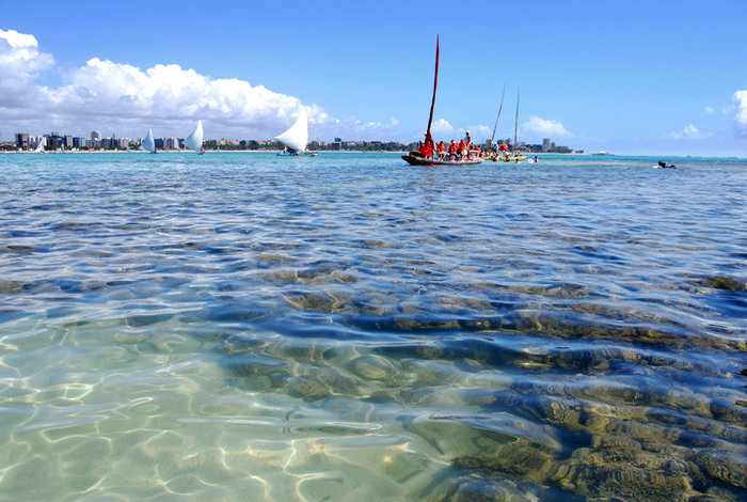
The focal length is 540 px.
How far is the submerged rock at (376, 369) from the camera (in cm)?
417.6
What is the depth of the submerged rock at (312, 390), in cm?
385.5
